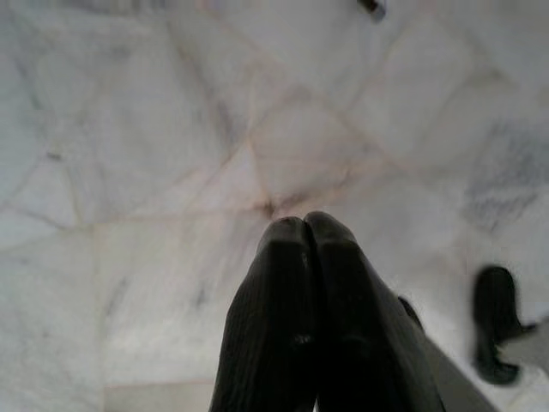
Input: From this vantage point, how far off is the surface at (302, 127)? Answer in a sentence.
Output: Seen from the camera, the surface at (302, 127) lies at a depth of 27.1 inches.
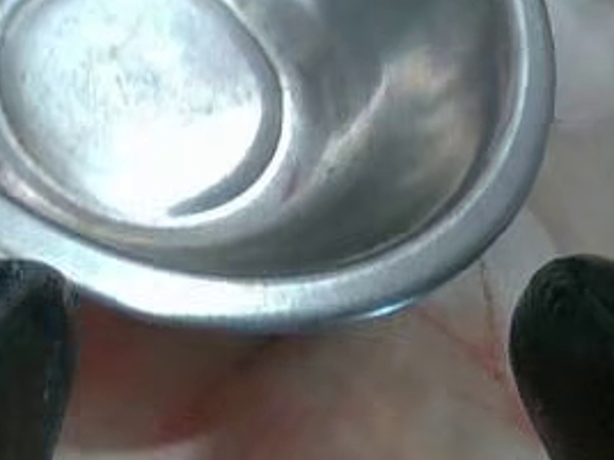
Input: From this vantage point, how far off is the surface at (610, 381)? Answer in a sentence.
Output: Seen from the camera, the surface at (610, 381) lies at a depth of 3.3 inches.
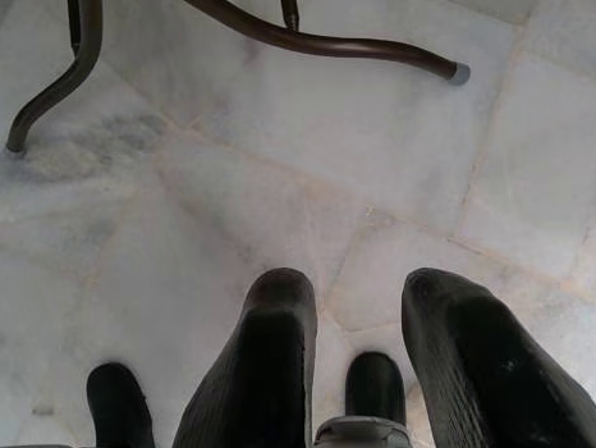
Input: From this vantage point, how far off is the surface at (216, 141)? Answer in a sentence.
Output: Seen from the camera, the surface at (216, 141) lies at a depth of 29.0 inches.
